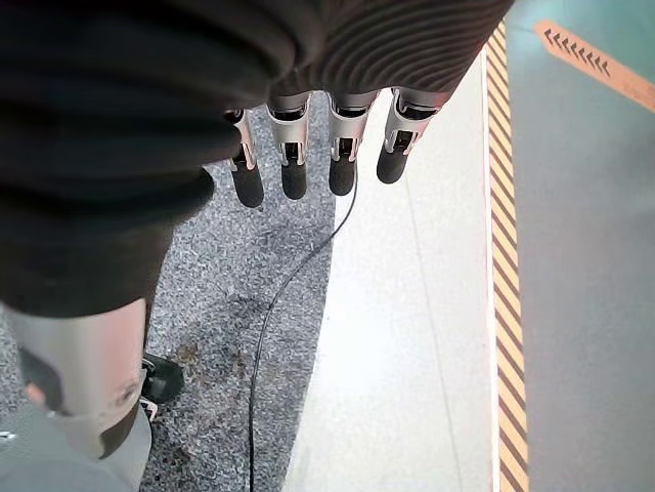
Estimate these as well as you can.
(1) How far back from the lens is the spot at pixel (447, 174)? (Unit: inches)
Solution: 33.0 in
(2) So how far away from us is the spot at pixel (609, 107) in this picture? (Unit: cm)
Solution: 121.2 cm
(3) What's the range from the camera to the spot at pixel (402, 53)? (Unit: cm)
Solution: 8.5 cm
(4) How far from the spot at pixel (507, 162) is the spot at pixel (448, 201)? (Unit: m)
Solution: 0.306 m
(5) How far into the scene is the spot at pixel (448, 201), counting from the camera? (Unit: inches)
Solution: 32.2 in
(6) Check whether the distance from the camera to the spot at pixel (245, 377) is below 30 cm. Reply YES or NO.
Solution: NO
